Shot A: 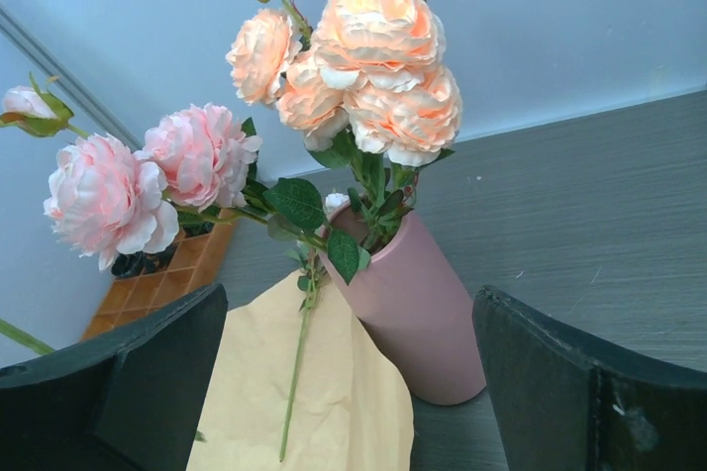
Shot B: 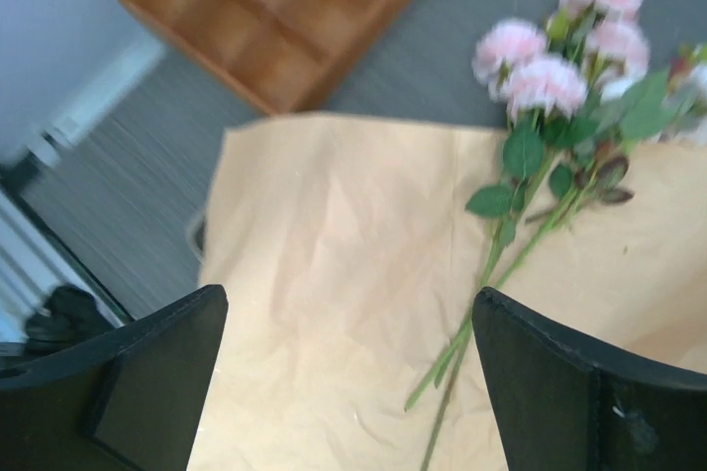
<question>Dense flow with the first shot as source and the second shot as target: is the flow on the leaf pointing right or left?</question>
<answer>Right.</answer>
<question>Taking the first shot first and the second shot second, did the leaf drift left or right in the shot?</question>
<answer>Right.</answer>
